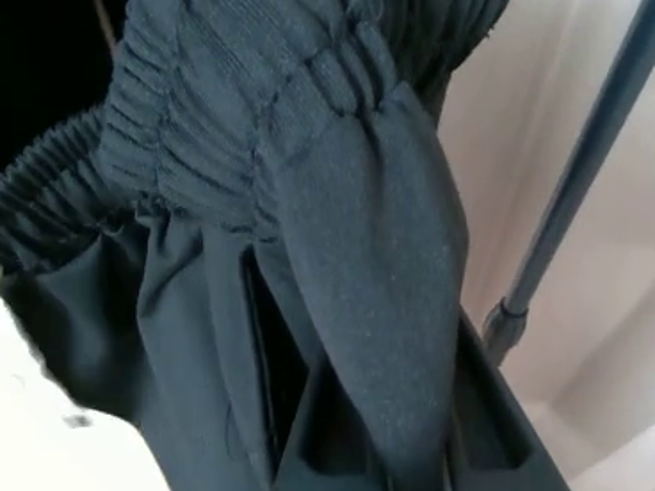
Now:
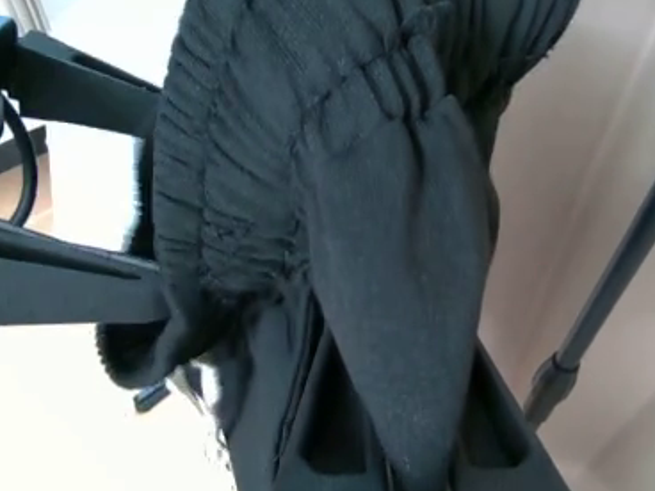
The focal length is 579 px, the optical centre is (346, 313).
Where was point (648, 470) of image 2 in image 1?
[612, 402]
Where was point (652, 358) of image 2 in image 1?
[611, 291]
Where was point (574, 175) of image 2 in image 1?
[522, 103]
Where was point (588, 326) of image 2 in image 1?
[534, 265]
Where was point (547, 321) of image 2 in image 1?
[505, 259]
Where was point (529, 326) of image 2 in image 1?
[488, 266]
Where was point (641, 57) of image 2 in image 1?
out of view
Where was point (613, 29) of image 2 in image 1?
out of view
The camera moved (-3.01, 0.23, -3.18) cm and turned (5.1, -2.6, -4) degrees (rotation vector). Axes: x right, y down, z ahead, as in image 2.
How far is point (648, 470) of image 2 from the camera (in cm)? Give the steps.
Same point in image 1: (612, 402)
Lens distortion: small
Corrected for the turn = (612, 402) rotated by (-5.1, 2.6, 4) degrees = (641, 478)
Disparity in y = 478 − 470 = 8 px, too small to triangulate
Estimated depth ≈ 88.0 cm
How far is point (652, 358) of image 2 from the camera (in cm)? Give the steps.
Same point in image 1: (611, 291)
Lens distortion: small
Corrected for the turn = (611, 291) rotated by (-5.1, 2.6, 4) degrees = (643, 363)
Disparity in x = 643 − 652 = -9 px, too small to triangulate
Estimated depth ≈ 77.1 cm
